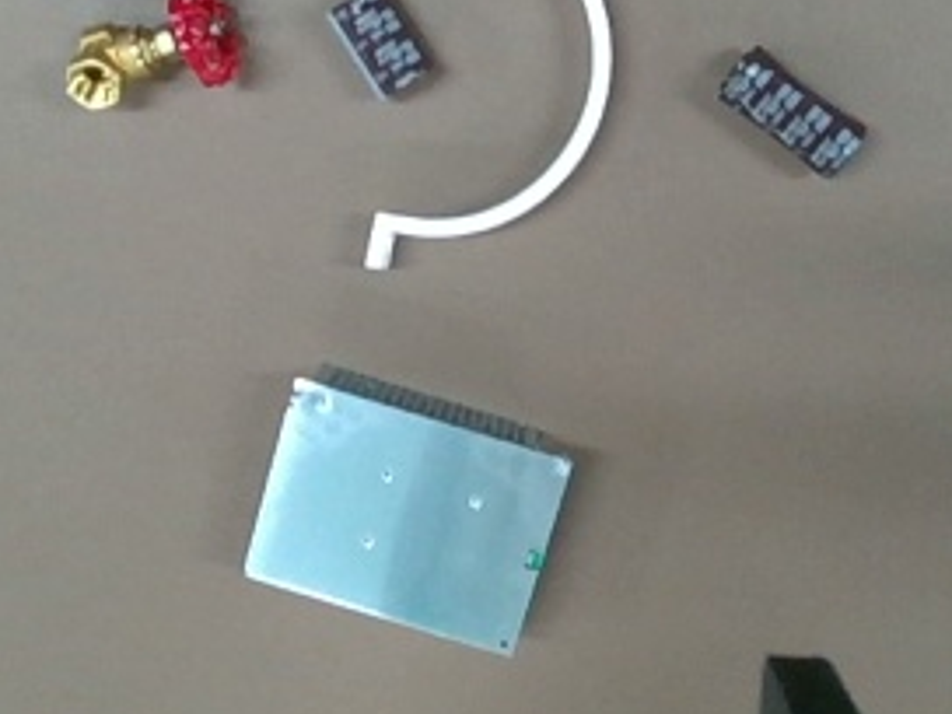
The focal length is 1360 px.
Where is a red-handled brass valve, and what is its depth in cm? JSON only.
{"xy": [120, 54], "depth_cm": 60.9}
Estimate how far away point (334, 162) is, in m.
0.635
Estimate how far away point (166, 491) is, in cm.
66.2
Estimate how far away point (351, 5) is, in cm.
60.3
